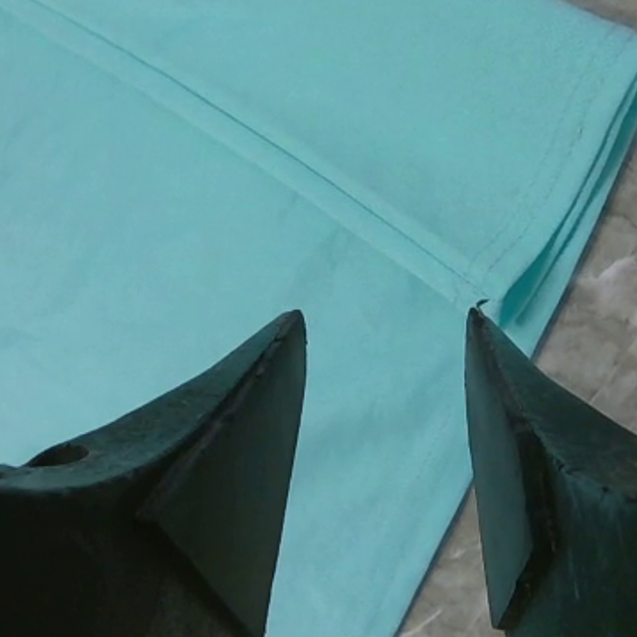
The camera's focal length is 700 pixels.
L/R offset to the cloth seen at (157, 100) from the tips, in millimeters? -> 96 mm left
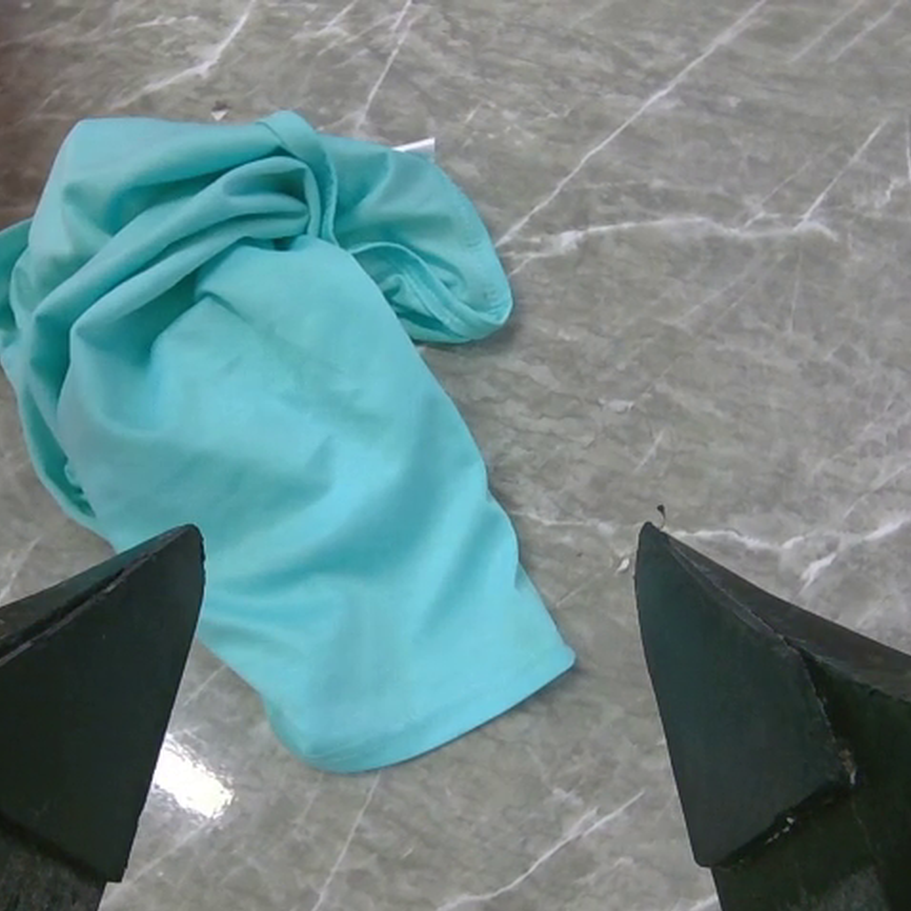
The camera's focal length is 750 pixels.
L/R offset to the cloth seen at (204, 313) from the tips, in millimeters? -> 106 mm left
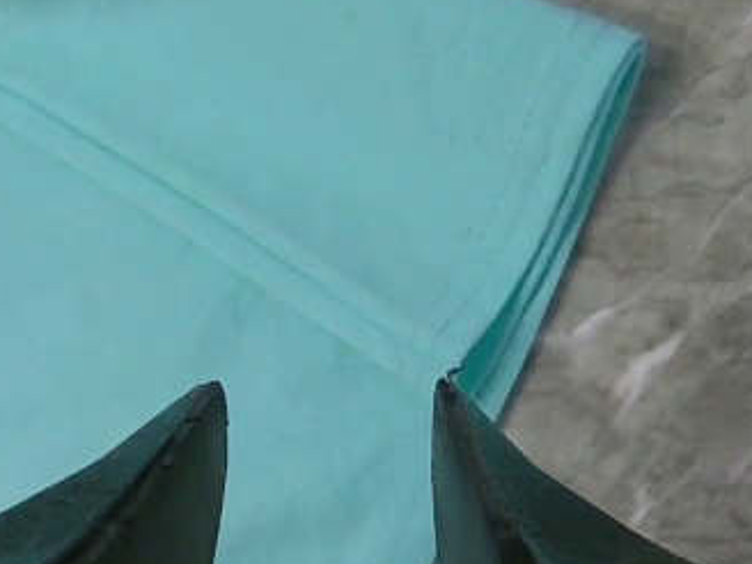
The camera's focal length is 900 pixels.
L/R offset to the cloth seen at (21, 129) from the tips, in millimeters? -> 103 mm left
